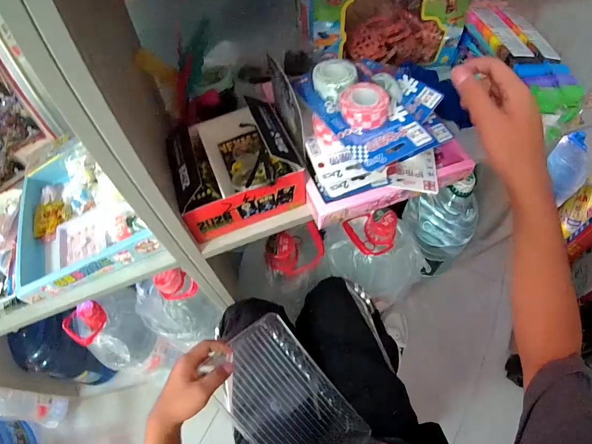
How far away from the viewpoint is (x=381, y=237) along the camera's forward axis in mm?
734

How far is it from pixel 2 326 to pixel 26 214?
18.1cm

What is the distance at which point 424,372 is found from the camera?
0.998 m

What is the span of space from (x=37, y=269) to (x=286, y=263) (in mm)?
503

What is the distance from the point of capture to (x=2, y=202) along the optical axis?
393 millimetres

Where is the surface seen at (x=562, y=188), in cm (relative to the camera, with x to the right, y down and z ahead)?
(103.1, -15.4, 96.1)

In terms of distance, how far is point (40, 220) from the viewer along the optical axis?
0.409 metres

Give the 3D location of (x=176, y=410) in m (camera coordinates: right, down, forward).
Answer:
(-0.148, 0.233, 0.343)

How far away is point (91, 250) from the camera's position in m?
0.382

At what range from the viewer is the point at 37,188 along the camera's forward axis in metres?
0.428

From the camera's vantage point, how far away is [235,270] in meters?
0.825

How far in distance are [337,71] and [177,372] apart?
0.416 m

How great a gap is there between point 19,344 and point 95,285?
0.539 metres

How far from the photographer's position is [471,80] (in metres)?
0.250

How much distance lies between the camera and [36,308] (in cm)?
36.4

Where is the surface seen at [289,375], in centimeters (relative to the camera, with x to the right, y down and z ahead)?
(-0.9, 25.0, 49.9)
